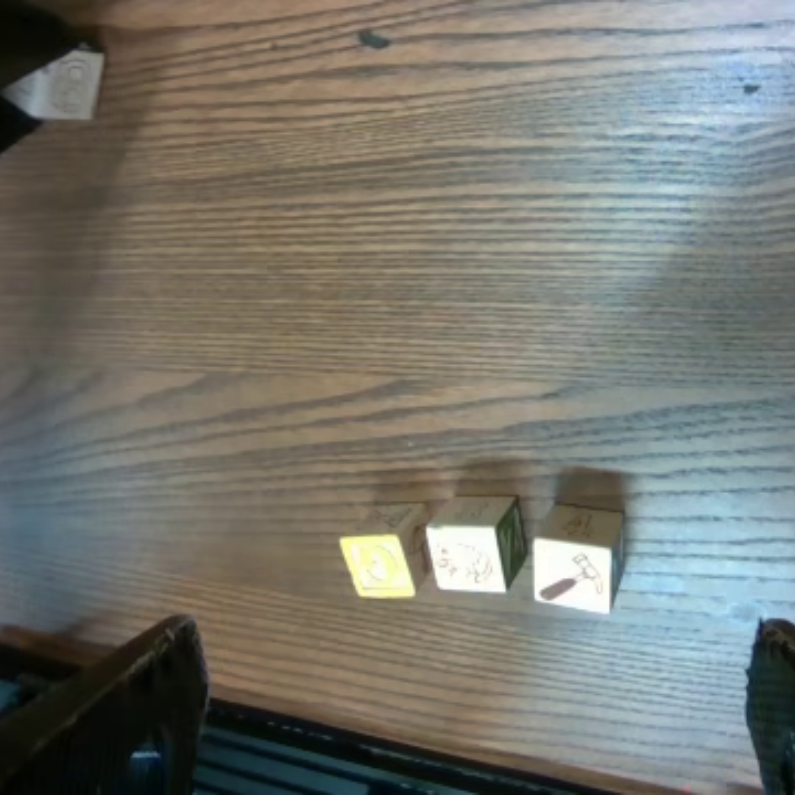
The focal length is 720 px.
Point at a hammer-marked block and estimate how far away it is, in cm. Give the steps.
Location: (579, 537)
Opposite edges: (571, 606), (584, 509)
Span in the image = sqrt((584 - 571)^2 + (606 - 509)^2) = 98 px
True span ≈ 3.8 cm
Depth = focal length * true span / span in the image = 720 * 3.8 / 98 = 27.9 cm
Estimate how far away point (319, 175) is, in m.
0.291
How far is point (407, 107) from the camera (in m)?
0.268
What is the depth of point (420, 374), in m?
0.304
